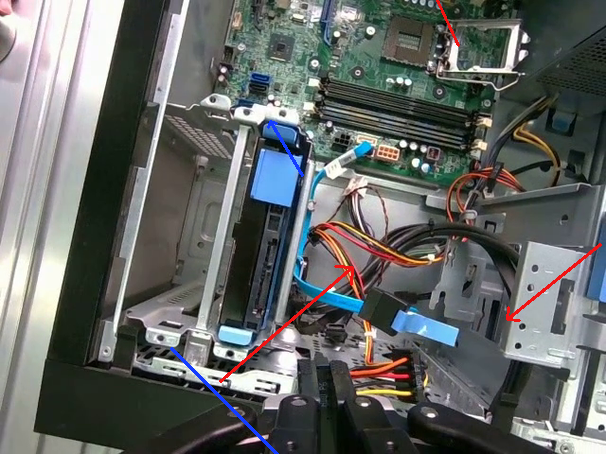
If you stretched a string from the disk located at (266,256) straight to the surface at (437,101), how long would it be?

roughly 23.7 cm

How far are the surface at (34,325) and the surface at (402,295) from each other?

I get 34.4 cm.

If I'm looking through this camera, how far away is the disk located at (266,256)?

19.6 cm.

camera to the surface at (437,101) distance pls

Roughly 33.5 cm.

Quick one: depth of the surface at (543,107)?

Roughly 32.0 cm from the viewpoint.

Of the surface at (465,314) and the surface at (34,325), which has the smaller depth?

It's the surface at (465,314).

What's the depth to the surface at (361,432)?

9.2 cm from the camera.

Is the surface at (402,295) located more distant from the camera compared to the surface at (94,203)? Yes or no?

Yes.

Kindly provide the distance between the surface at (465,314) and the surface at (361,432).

Around 22.9 cm.

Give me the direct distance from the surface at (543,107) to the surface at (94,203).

My estimate is 35.2 cm.

